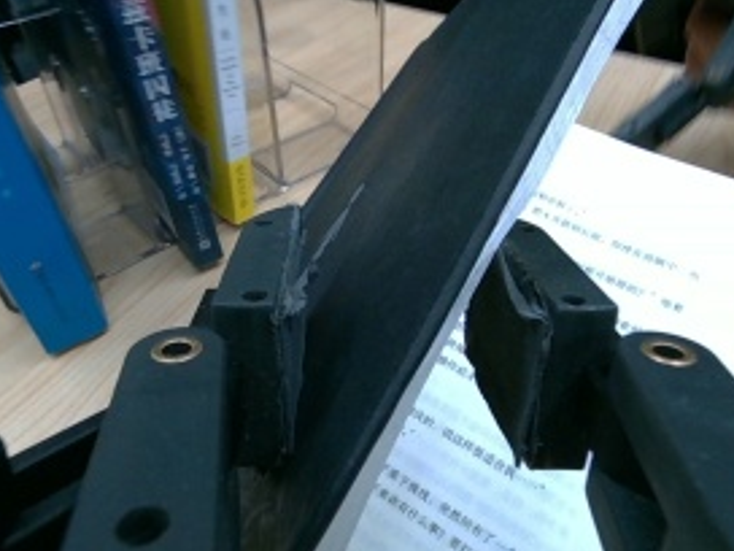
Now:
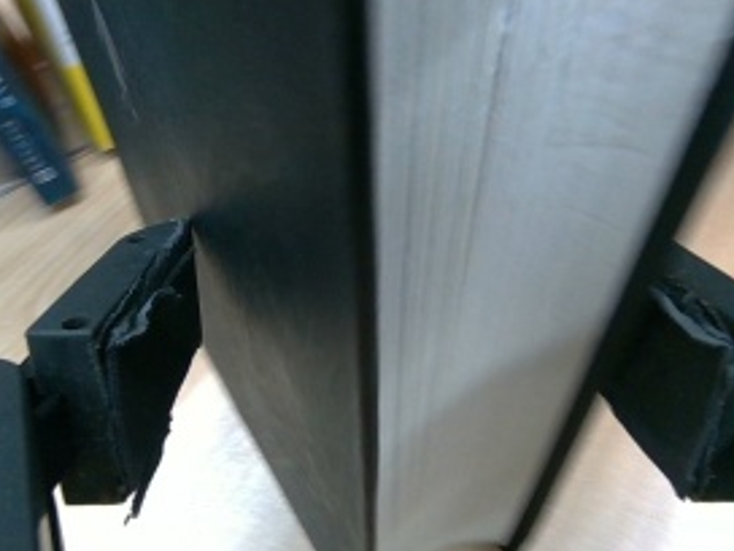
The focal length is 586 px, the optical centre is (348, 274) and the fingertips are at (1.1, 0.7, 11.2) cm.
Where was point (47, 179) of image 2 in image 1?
[206, 247]
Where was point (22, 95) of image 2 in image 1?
[204, 186]
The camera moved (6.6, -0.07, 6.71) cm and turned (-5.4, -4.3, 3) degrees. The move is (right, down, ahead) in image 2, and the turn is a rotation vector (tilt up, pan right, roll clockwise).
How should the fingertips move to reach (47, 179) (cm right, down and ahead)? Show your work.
In image 1: (206, 247)
Lens distortion: small
With the camera's turn undone = (206, 247) rotated by (5.4, 4.3, -3) degrees = (248, 198)
Disparity in x = 248 - 47 = 201 px
Pixels from centre = 248 - 348 = -100 px
Depth = (focal length × move right - pixels from centre × move ahead) / disparity = (586 × 6.6 - (-100) × 6.71) / 201 = (3867.6 - (-671)) / 201 = 4538.6 / 201 = 22.6 cm
Right of the camera = (x - centre x) × depth / focal length = (47 - 348) × 22.6 / 586 = -11.6 cm
Down from the camera = (y - centre y) × depth / focal length = (179 - 274) × 22.6 / 586 = -3.7 cm
Offset = (right, down, depth) - fingertips = (-11.6, -3.7, 22.6) - (1.1, 0.7, 11.2) = (-12.7, -4.4, 11.4) cm
Would closing now pinch that exact spot? no
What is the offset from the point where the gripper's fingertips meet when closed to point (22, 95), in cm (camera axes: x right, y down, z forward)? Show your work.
In image 1: (204, 186)
Lens distortion: small
With the camera's turn undone = (204, 186) rotated by (5.4, 4.3, -3) degrees = (242, 137)
Disparity in x = 242 - 22 = 220 px
Pixels from centre = 242 - 348 = -106 px
Depth = (focal length × move right - pixels from centre × move ahead) / disparity = (586 × 6.6 - (-106) × 6.71) / 220 = (3867.6 - (-711.26)) / 220 = 4578.86 / 220 = 20.8 cm
Right of the camera = (x - centre x) × depth / focal length = (22 - 348) × 20.8 / 586 = -11.6 cm
Down from the camera = (y - centre y) × depth / focal length = (95 - 274) × 20.8 / 586 = -6.4 cm
Offset = (right, down, depth) - fingertips = (-11.6, -6.4, 20.8) - (1.1, 0.7, 11.2) = (-12.7, -7.1, 9.6) cm
Would closing now pinch that exact spot? no
